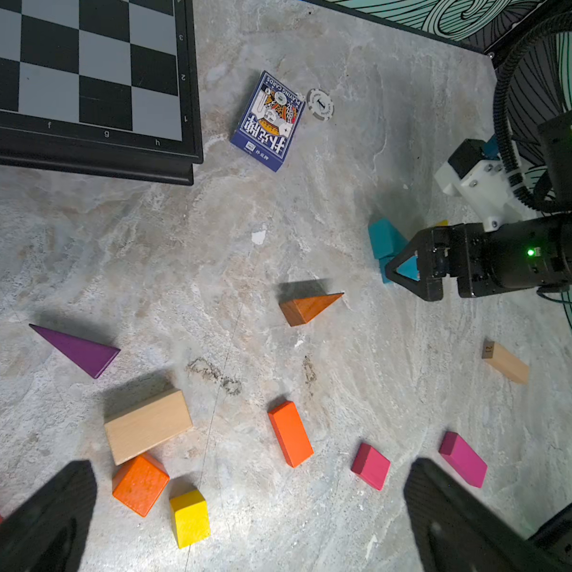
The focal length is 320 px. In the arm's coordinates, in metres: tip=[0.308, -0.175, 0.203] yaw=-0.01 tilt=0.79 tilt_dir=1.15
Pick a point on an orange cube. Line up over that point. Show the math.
Orange cube: pixel (140, 479)
Going straight down, the gripper lands at: (166, 413)
Gap right in the image ≈ -0.016 m
Gap up in the image ≈ -0.041 m
Image right, in the arm's axes = (cos(yaw), sin(yaw)) = (cos(-0.01), sin(-0.01)) = (1.000, -0.010)
Image up, in the arm's axes = (-sin(yaw), cos(yaw)) = (0.010, 1.000)
Move = gap right · image right + gap up · image up = -0.016 · (1.000, -0.010) + (-0.041) · (0.010, 1.000) = (-0.016, -0.041) m
New position = tip + move = (0.308, -0.175) + (-0.016, -0.041) = (0.292, -0.216) m
Length of the move = √((-0.016)² + (-0.041)²) = 0.044 m
Lined up before the move (within 0.02 m)? 0.044 ≥ 0.02, so no
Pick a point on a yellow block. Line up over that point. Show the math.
Yellow block: pixel (188, 505)
Going straight down, the gripper lands at: (166, 413)
Gap right in the image ≈ 0.022 m
Gap up in the image ≈ -0.064 m
Image right, in the arm's axes = (cos(yaw), sin(yaw)) = (cos(-0.01), sin(-0.01)) = (1.000, -0.010)
Image up, in the arm's axes = (-sin(yaw), cos(yaw)) = (0.010, 1.000)
Move = gap right · image right + gap up · image up = 0.022 · (1.000, -0.010) + (-0.064) · (0.010, 1.000) = (0.021, -0.064) m
New position = tip + move = (0.308, -0.175) + (0.021, -0.064) = (0.329, -0.239) m
Length of the move = √(0.021² + (-0.064)²) = 0.067 m
Lined up before the move (within 0.02 m)? 0.067 ≥ 0.02, so no
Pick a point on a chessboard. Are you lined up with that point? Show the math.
Chessboard: pixel (61, 84)
Going straight down, the gripper lands at: (166, 413)
Gap right in the image ≈ -0.095 m
Gap up in the image ≈ 0.230 m
Image right, in the arm's axes = (cos(yaw), sin(yaw)) = (cos(-0.01), sin(-0.01)) = (1.000, -0.010)
Image up, in the arm's axes = (-sin(yaw), cos(yaw)) = (0.010, 1.000)
Move = gap right · image right + gap up · image up = -0.095 · (1.000, -0.010) + 0.230 · (0.010, 1.000) = (-0.093, 0.231) m
New position = tip + move = (0.308, -0.175) + (-0.093, 0.231) = (0.215, 0.056) m
Length of the move = √((-0.093)² + 0.231²) = 0.249 m
Lined up (within 0.02 m)? 0.249 ≥ 0.02, so no
